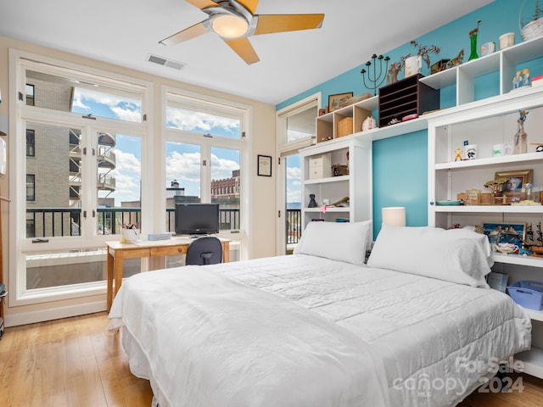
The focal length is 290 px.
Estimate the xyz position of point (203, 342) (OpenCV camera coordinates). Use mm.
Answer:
(-262, 536, 1127)

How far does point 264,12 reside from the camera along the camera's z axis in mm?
2471

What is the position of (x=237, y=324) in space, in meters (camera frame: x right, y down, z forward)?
(-0.14, 0.51, 1.23)

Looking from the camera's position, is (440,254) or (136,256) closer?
(440,254)

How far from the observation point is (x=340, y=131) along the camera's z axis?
334 cm

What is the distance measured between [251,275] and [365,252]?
111 cm

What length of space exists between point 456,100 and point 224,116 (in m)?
3.02

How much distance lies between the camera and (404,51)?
2.98 m

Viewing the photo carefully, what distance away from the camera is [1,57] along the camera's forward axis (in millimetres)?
2859

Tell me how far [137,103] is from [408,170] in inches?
130

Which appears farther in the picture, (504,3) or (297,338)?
(504,3)

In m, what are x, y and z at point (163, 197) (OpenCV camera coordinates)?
(-1.39, -0.07, 3.76)

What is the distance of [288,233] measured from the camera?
16.4ft

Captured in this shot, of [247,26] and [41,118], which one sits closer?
[247,26]

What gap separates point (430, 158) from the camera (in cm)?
249

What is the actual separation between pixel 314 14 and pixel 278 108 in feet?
9.05

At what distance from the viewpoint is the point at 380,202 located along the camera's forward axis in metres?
3.27

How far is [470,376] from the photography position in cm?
138

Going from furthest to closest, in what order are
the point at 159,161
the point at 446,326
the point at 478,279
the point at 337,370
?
the point at 159,161 > the point at 478,279 > the point at 446,326 > the point at 337,370

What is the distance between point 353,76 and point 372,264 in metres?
2.29

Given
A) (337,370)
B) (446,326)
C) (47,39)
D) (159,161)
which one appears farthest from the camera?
(159,161)

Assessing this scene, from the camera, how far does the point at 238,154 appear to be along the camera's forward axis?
4484 millimetres

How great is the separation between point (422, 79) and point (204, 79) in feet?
8.41
